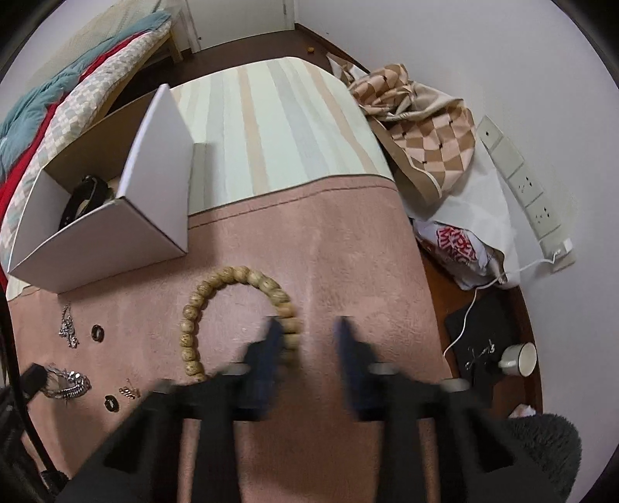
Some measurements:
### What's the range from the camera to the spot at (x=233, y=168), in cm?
Roughly 16.9 cm from the viewpoint.

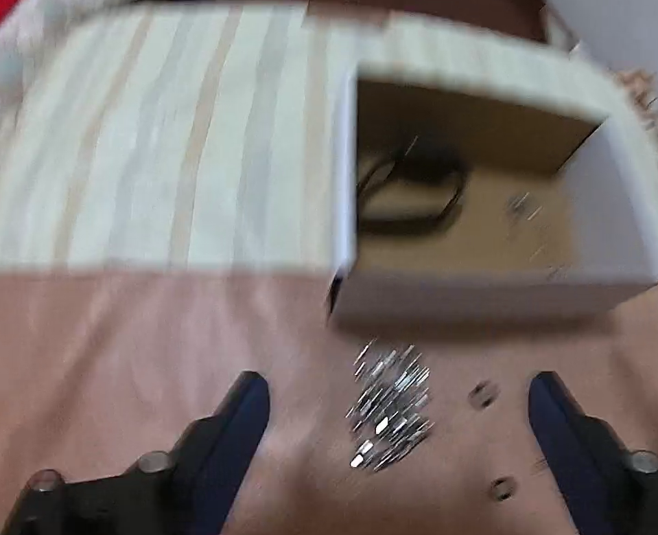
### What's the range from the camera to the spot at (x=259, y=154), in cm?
Roughly 25.9 cm from the viewpoint.

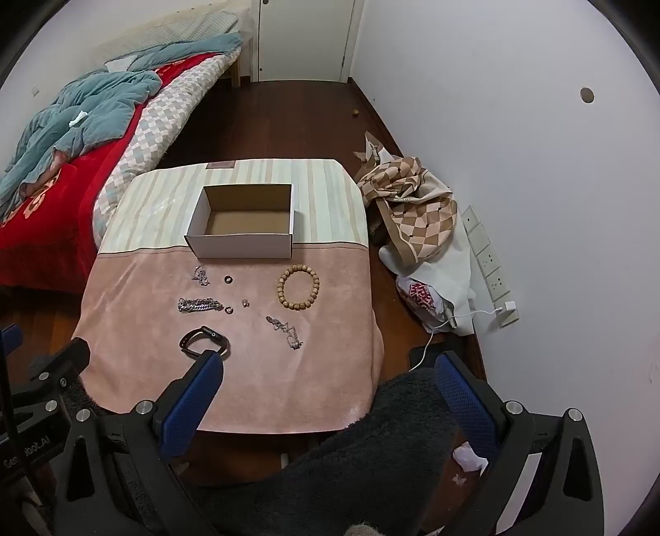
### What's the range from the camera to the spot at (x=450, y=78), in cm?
Roughly 70.5 cm from the viewpoint.

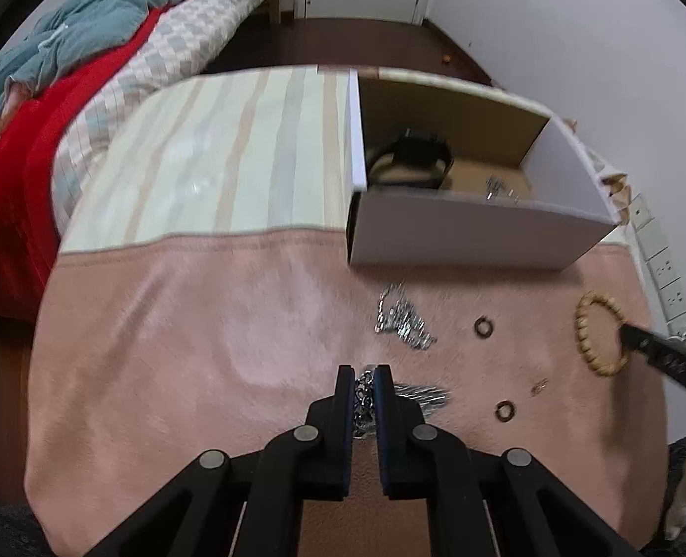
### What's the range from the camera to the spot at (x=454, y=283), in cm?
Roughly 18.8 cm from the viewpoint.

